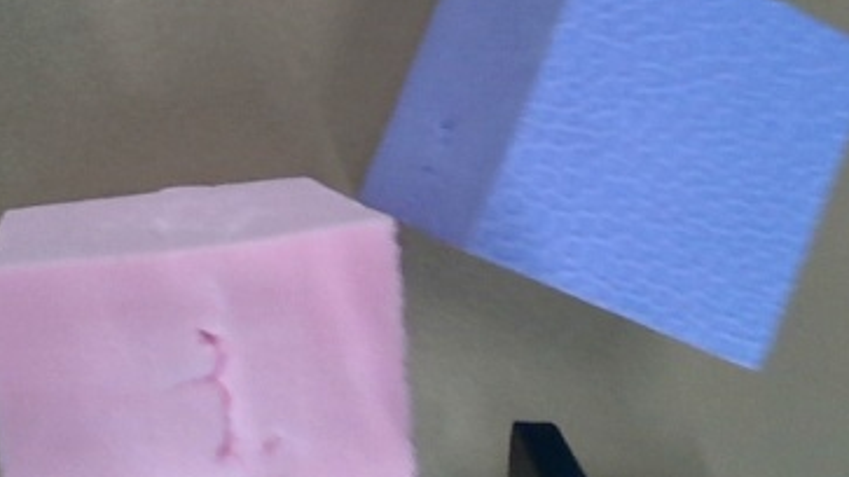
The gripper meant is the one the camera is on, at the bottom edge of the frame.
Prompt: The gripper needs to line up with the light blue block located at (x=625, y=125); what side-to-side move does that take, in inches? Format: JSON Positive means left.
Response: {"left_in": -2.5}

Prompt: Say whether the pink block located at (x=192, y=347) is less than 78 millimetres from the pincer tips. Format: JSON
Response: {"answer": true}

